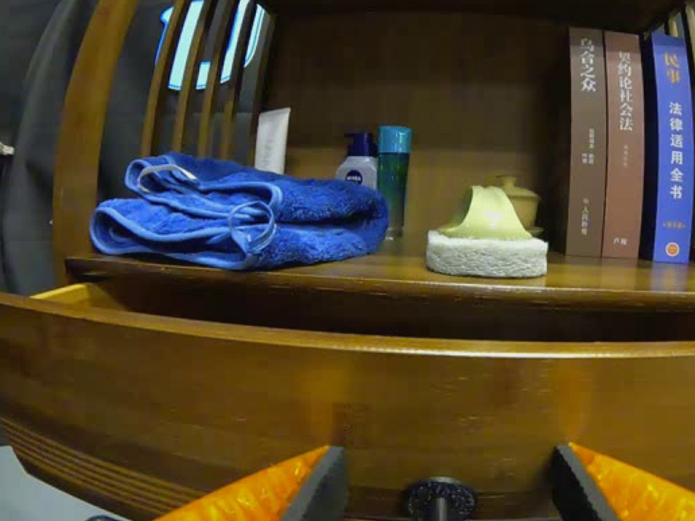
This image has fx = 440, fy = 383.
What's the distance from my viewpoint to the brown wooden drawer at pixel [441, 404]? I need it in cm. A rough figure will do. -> 14
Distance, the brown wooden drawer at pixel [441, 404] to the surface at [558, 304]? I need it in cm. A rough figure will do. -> 10
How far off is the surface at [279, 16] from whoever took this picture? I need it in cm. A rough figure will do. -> 55
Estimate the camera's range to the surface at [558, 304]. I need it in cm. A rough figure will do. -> 20
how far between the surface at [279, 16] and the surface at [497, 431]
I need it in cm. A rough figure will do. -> 65
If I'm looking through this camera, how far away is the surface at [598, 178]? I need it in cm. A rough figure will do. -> 35
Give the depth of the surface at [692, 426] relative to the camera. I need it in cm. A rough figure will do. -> 12
